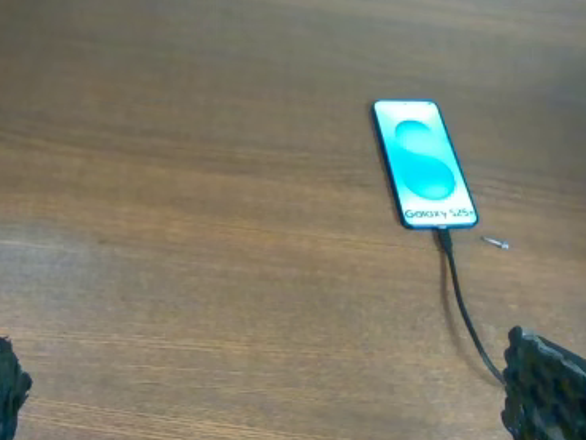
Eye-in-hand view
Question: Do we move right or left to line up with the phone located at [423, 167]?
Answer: right

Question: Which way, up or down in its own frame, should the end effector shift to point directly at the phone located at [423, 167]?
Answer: down

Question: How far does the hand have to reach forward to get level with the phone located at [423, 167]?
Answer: about 39.7 centimetres

